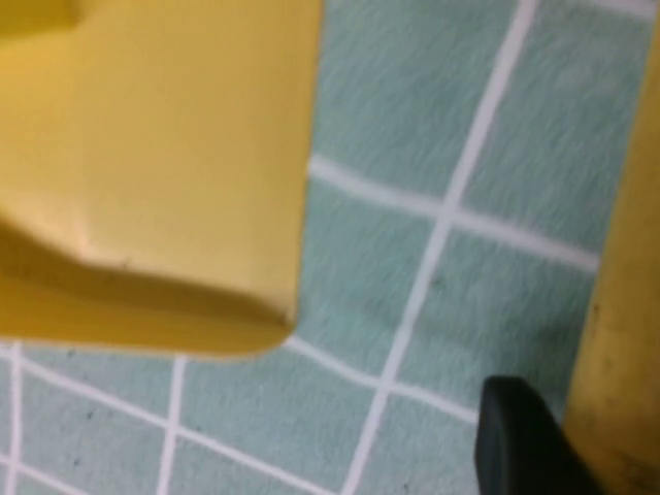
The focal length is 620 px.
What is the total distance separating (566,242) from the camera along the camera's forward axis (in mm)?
115

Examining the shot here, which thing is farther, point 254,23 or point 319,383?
point 319,383

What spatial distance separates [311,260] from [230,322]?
2.6 centimetres

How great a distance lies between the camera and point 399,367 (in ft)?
0.45

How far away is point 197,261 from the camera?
0.14 meters

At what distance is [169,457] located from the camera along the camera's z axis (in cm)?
16.7

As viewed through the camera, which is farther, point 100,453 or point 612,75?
point 100,453

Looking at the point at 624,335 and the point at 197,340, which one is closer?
the point at 624,335

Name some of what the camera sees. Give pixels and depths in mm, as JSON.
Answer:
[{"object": "yellow handle", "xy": [624, 309], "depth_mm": 87}]

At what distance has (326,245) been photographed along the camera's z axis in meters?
0.13

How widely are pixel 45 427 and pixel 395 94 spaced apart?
13.5 centimetres

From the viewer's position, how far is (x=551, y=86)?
0.350 feet

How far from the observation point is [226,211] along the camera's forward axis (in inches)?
5.23

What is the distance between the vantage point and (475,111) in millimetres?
112

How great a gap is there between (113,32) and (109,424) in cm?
10.1

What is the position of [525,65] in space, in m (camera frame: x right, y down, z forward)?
(0.033, -0.033, 0.107)

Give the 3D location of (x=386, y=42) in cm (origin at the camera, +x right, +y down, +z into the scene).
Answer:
(1.0, -3.9, 11.2)

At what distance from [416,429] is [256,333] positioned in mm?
42
